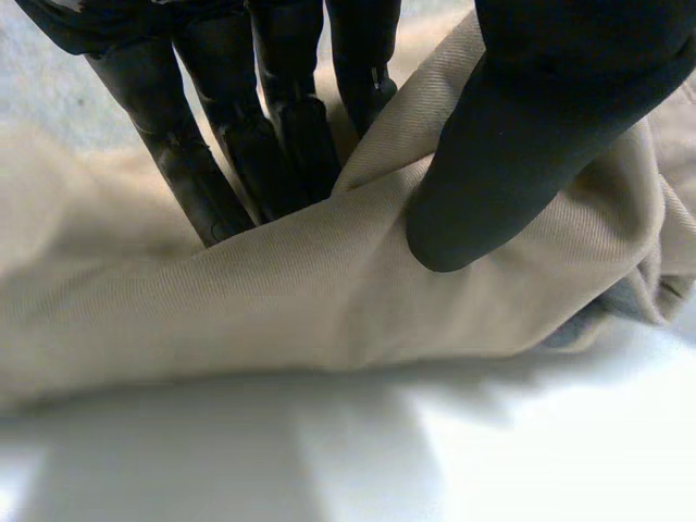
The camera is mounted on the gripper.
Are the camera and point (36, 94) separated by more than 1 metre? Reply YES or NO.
NO.
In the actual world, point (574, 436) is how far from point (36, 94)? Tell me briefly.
A string stretched from point (574, 436) to point (36, 94) would measure 0.670 metres.
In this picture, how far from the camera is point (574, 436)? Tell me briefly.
The z-distance from the camera to point (574, 436) is 0.316 metres.
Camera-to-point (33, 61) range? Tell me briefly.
Looking through the camera, point (33, 61) is about 0.501 metres away.
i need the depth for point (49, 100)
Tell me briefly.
The estimated depth of point (49, 100) from the camera is 0.518 metres.
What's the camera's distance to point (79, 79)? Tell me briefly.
The distance between the lens and point (79, 79) is 0.520 metres.
